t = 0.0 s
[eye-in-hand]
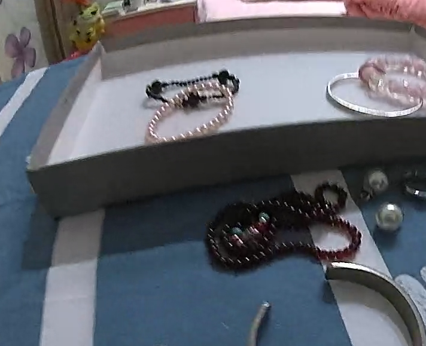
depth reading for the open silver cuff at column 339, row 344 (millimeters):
118
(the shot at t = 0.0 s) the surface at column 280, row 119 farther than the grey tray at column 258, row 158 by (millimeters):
56
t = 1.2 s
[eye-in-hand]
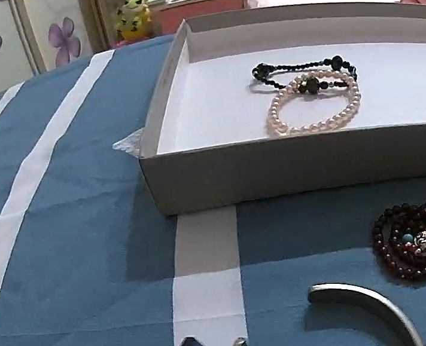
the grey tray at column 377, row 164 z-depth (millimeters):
148
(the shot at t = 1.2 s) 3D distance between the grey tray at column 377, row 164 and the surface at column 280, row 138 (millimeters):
46
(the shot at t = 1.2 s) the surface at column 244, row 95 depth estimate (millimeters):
242
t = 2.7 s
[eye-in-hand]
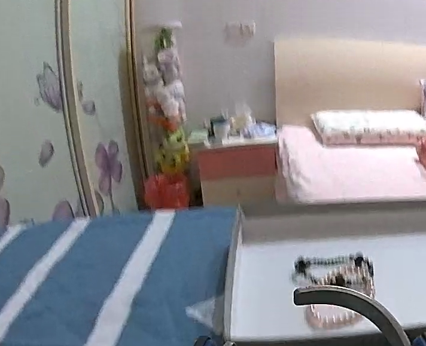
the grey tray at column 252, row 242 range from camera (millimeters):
376
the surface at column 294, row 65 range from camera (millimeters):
2128
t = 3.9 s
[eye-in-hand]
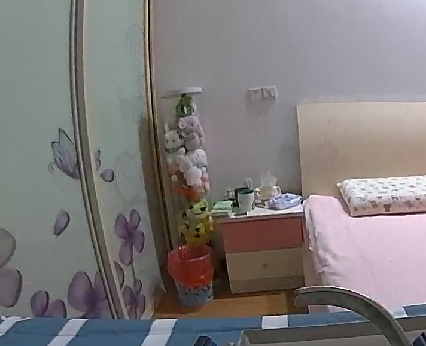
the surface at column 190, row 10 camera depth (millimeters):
2207
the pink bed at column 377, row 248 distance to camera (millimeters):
1267
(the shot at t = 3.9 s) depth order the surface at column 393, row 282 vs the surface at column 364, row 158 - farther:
surface at column 364, row 158
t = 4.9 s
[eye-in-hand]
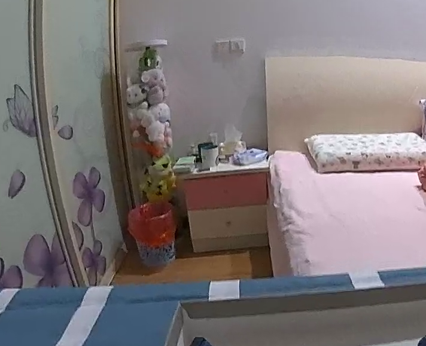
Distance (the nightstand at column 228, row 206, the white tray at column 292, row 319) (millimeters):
1682
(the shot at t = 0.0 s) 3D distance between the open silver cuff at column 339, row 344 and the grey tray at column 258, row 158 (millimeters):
97
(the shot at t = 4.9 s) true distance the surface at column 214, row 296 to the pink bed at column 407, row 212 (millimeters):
1088
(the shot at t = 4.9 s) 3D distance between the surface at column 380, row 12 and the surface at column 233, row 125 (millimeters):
1116
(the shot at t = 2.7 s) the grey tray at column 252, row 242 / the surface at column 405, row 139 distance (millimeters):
1666
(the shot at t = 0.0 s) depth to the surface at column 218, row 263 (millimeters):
155
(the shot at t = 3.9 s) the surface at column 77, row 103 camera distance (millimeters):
1454
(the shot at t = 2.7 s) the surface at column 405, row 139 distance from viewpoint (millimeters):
1726
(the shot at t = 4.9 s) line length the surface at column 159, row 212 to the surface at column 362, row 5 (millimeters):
1659
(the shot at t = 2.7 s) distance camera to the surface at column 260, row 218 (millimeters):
389
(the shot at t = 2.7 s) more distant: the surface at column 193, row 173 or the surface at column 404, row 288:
surface at column 193, row 173
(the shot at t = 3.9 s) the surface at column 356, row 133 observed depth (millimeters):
2042
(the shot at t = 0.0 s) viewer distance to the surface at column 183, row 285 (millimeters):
149
